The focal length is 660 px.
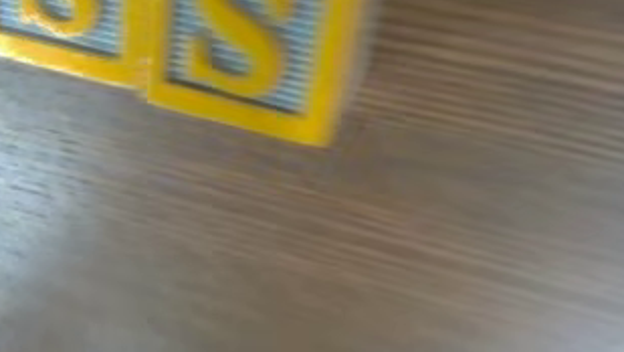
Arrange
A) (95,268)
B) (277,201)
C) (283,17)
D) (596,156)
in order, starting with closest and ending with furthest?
(283,17) < (596,156) < (277,201) < (95,268)

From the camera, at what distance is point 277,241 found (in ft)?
0.48

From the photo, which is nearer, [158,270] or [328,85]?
[328,85]

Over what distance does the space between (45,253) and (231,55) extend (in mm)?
98

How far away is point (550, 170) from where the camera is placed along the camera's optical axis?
12.5 cm

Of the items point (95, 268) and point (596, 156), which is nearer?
point (596, 156)

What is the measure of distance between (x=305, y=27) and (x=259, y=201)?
0.193 ft

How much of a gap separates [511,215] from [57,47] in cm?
8.9

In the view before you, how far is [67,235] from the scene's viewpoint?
16.1cm

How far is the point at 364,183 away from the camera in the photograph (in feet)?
0.44

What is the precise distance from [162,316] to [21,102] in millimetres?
64

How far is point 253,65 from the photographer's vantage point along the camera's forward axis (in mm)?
96

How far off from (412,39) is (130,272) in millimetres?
91

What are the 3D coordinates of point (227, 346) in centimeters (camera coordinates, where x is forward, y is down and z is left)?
(16.7, 4.4, 2.2)

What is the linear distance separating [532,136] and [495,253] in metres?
0.03

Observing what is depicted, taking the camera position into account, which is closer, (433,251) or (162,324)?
(433,251)

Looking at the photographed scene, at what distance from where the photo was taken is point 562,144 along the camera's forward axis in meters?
0.12

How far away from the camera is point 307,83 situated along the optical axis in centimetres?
9.5

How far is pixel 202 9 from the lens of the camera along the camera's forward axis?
0.306 ft

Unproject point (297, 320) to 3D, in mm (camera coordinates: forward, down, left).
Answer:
(157, 34, 4)

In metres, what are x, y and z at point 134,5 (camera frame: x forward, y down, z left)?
(0.095, -0.025, 0.026)

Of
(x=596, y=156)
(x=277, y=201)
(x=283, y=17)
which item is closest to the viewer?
(x=283, y=17)

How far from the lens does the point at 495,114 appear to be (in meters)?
0.12
